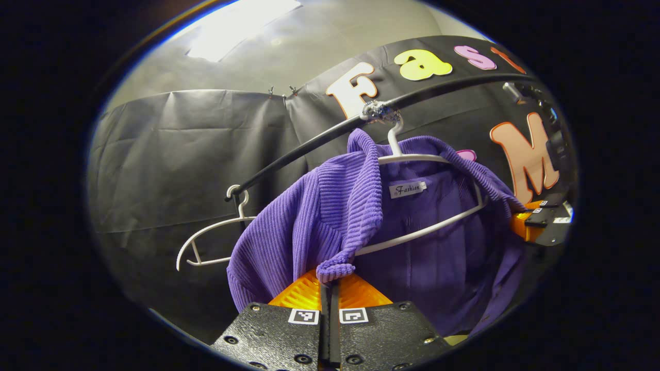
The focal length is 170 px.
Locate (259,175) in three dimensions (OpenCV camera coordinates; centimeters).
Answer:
(-13.7, -2.7, 29.9)

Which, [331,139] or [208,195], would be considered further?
[208,195]

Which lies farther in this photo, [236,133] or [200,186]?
[236,133]

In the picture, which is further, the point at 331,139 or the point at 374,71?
the point at 374,71

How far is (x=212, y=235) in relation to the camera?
0.38m

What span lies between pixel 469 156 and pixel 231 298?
0.85 metres

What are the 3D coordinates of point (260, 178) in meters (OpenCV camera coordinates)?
(-0.136, -0.021, 0.304)

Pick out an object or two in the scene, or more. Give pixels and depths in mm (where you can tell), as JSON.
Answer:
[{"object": "sweater", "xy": [335, 216], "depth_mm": 117}, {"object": "hanger", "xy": [412, 156]}]

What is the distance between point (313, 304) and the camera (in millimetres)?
73

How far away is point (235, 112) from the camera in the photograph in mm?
568

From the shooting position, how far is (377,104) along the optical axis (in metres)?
0.17

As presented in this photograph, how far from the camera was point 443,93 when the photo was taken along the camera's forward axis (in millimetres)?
135

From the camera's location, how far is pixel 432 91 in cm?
13.8

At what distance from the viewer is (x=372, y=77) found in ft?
1.65

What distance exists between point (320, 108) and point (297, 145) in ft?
0.74

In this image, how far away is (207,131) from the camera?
461mm

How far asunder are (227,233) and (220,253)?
7.5cm

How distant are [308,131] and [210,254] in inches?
26.83
